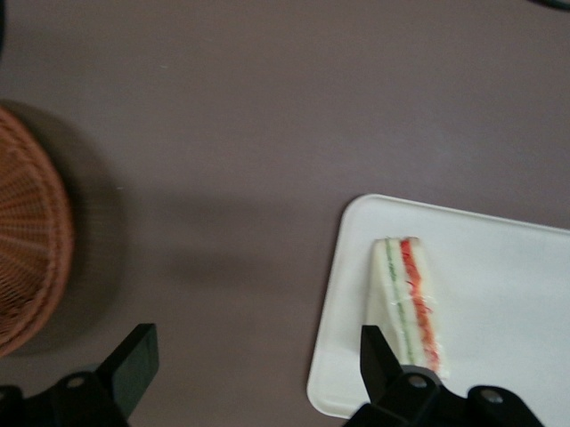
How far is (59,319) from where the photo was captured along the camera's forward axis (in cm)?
40.4

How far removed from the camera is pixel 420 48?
36.3 centimetres

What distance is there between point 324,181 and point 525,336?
0.960 feet

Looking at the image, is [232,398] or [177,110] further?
[232,398]

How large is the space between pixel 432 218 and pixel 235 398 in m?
0.314

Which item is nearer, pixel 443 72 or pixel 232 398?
pixel 443 72

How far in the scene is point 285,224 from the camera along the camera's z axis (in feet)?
1.273

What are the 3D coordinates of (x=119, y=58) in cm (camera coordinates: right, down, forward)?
(-18.0, -17.2, 36.9)

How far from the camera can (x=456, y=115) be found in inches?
14.55

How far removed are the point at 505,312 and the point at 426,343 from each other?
5.45 inches

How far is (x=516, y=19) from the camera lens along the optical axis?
1.173 feet

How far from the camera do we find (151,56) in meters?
0.369

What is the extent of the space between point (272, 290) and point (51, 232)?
9.16 inches

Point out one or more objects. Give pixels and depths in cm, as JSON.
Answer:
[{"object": "basket", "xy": [27, 250], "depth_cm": 37.9}, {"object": "tray", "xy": [499, 294], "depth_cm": 38.9}]

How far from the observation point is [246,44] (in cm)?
36.6

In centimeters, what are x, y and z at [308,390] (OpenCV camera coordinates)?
(2.5, 20.4, 40.6)

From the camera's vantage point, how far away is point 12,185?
0.370 meters

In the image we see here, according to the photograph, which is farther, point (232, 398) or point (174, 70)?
point (232, 398)
